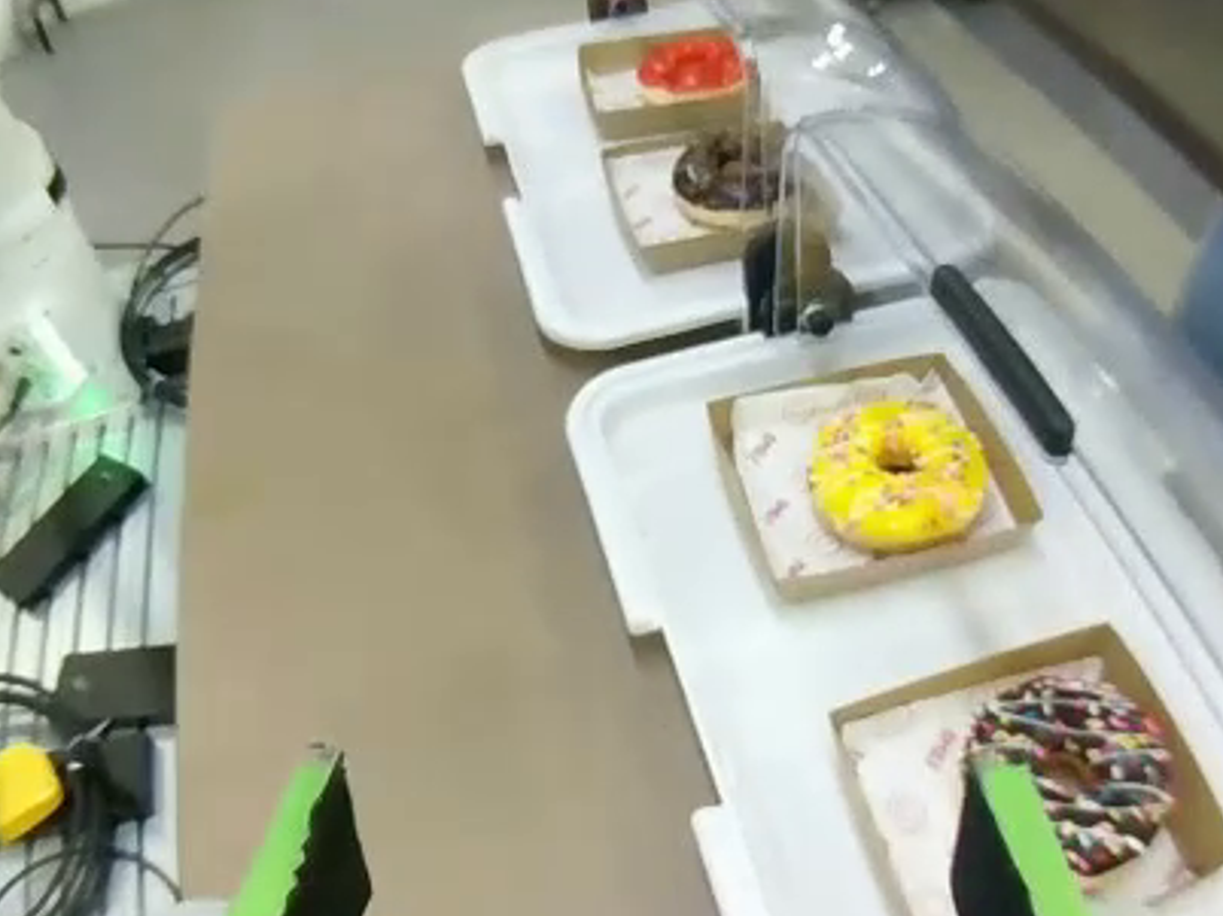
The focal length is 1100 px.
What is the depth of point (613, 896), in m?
0.454
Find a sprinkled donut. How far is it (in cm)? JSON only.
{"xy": [1096, 753], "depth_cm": 42.5}
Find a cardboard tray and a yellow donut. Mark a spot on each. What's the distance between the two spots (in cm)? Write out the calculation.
Cardboard tray: at (819, 585), depth ~ 53.3 cm
Yellow donut: at (898, 479), depth ~ 53.9 cm
Offset in the image plane ~ 6.7 cm
Depth offset = 53.9 - 53.3 = 0.6 cm
Total distance = sqrt(offset in the image plane**2 + depth offset**2) = sqrt(6.7**2 + 0.6**2) = 6.7 cm
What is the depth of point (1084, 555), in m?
0.534
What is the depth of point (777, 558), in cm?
55.6
